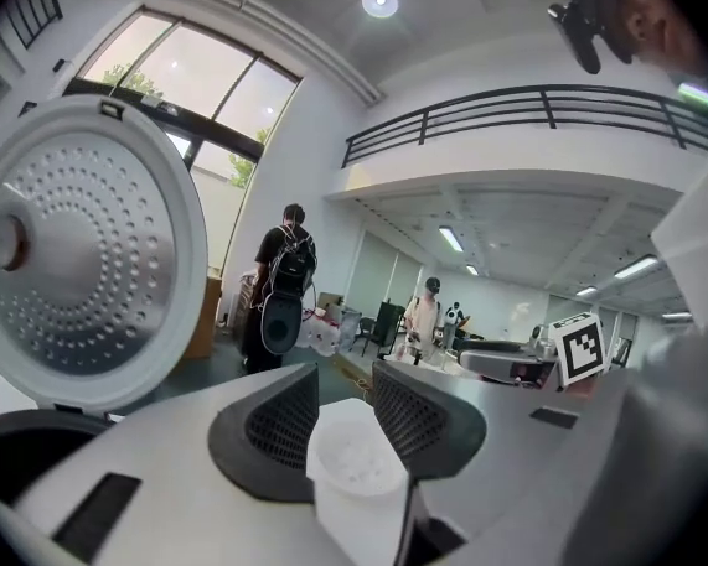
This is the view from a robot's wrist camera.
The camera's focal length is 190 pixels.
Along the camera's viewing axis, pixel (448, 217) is 2.937 meters out.
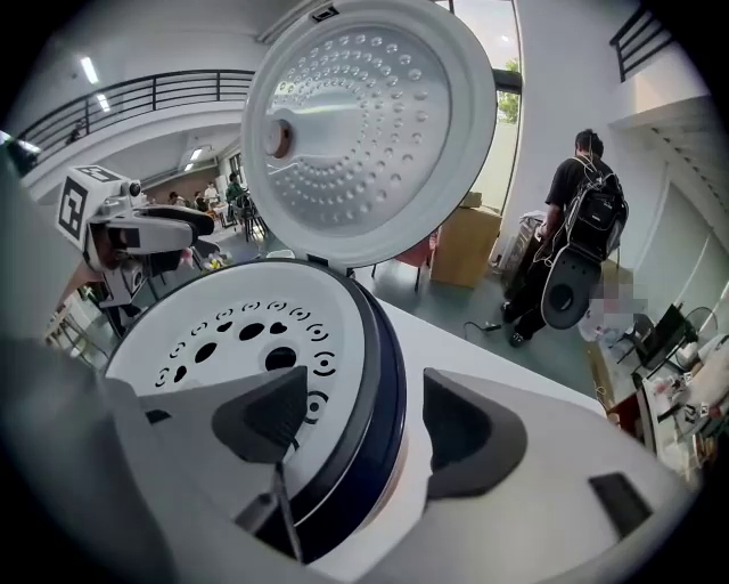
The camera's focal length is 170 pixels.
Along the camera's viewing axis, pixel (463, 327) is 1.305 meters out.
